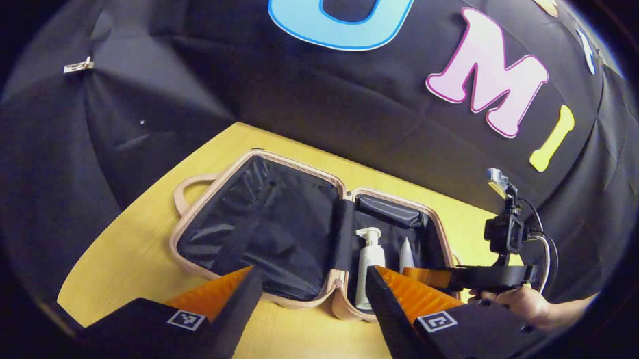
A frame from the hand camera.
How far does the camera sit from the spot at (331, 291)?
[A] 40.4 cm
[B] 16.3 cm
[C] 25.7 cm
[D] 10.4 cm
C
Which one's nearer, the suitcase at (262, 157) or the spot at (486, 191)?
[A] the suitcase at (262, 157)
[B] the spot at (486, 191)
A
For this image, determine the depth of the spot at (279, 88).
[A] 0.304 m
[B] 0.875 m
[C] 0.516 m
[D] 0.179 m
C
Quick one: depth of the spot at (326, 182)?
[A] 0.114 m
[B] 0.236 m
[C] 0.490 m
C
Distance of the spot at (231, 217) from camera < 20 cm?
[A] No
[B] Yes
A
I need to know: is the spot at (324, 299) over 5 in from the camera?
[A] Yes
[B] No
A
